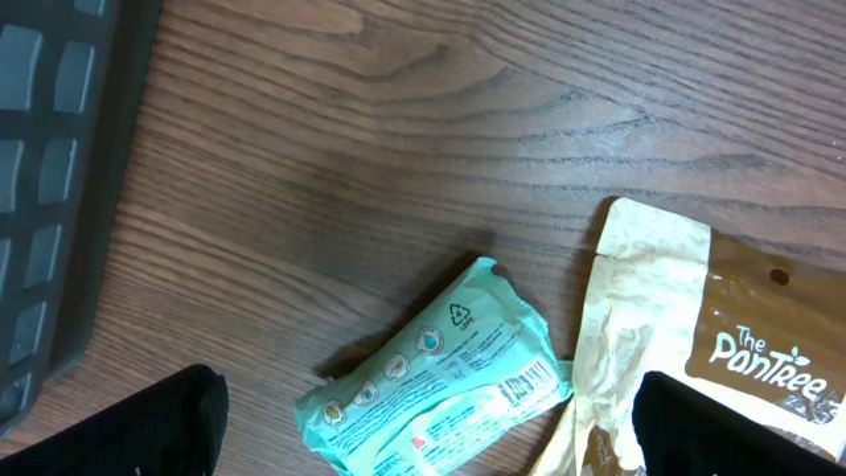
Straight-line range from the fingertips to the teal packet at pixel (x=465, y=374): 10.2 cm.
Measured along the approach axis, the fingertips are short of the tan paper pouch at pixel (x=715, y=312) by 7.0 cm.
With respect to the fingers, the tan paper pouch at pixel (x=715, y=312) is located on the right.
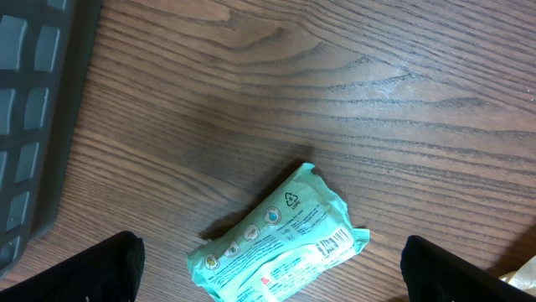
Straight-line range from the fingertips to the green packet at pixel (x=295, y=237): 10.3 cm.
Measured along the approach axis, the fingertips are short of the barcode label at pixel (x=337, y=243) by 7.7 cm.
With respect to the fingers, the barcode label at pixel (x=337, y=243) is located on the right.
